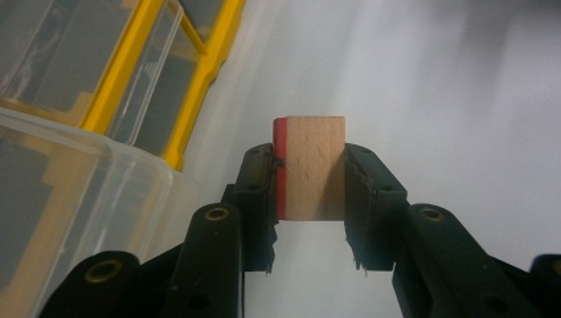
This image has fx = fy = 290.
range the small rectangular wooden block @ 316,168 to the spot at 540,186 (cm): 27.2
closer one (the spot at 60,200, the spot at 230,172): spot at 60,200
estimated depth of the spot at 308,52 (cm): 29.9
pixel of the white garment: not visible
